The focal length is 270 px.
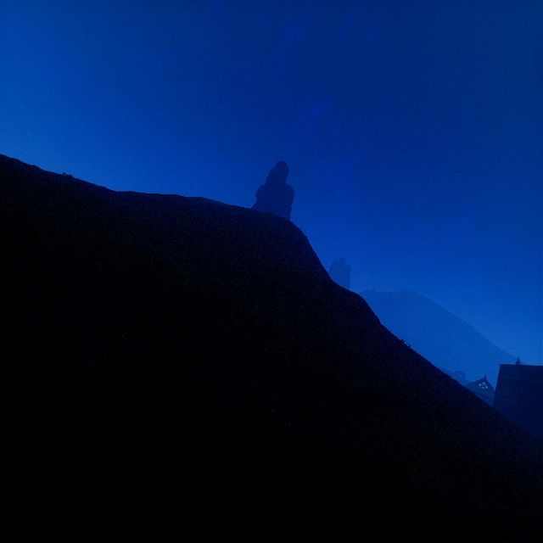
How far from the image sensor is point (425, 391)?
25.0 meters

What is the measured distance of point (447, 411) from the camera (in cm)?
2225

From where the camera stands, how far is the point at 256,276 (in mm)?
25734

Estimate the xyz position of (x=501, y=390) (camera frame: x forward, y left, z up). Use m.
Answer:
(48.97, -41.55, -21.50)

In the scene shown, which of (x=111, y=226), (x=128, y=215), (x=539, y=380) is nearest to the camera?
(x=111, y=226)

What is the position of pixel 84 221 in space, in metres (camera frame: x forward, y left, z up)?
(17.00, 11.71, 3.11)

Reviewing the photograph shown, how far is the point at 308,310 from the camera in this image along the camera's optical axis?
23.3m

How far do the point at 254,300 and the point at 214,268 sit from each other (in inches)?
239

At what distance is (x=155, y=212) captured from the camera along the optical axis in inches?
1271

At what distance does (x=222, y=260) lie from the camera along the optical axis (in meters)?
27.3

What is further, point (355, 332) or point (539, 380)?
point (539, 380)

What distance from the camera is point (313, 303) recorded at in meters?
24.7

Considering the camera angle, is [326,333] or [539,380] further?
[539,380]

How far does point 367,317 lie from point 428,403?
436 inches

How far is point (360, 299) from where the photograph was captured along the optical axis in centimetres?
3275

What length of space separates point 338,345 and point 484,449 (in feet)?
41.5

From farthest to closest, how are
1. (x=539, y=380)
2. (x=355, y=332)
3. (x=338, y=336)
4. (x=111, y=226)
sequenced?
1. (x=539, y=380)
2. (x=355, y=332)
3. (x=338, y=336)
4. (x=111, y=226)

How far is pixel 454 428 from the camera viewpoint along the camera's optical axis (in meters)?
20.2

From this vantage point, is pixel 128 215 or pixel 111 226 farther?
pixel 128 215

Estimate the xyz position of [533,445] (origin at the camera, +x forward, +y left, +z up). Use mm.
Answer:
(24625, -23740, -15737)

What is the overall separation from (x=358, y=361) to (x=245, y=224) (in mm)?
27166

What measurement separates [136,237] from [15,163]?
12.6m

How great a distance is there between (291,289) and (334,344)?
274 inches
